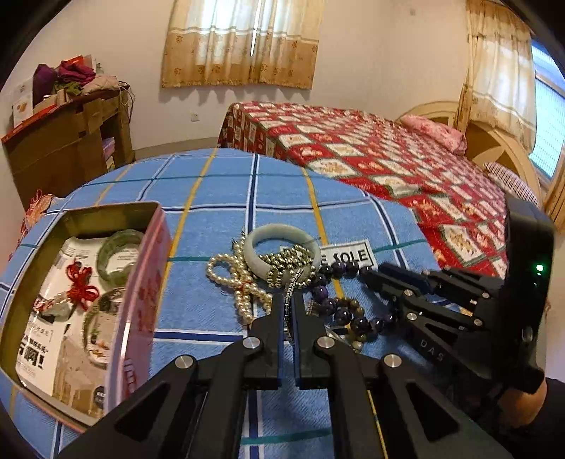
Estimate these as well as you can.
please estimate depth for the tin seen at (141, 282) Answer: 12.6 cm
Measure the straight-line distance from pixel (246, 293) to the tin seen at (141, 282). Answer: 8.2 cm
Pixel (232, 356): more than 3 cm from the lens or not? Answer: yes
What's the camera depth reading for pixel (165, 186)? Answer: 26.7 cm
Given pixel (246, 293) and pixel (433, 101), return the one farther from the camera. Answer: pixel (433, 101)
